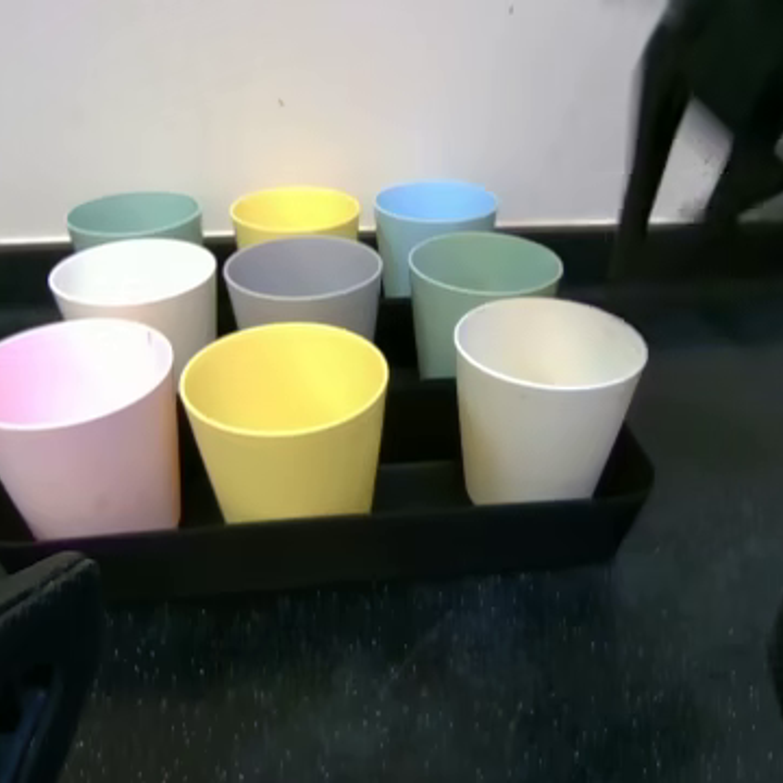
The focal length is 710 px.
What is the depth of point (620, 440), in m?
0.311
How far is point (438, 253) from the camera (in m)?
0.390
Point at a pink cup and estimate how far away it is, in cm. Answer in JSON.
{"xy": [64, 392], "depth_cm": 29.3}
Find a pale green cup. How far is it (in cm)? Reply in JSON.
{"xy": [475, 268], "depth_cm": 39.8}
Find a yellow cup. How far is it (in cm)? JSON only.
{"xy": [281, 388], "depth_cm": 30.3}
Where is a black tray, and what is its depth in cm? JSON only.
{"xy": [427, 536], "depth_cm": 28.0}
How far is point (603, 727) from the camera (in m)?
0.239
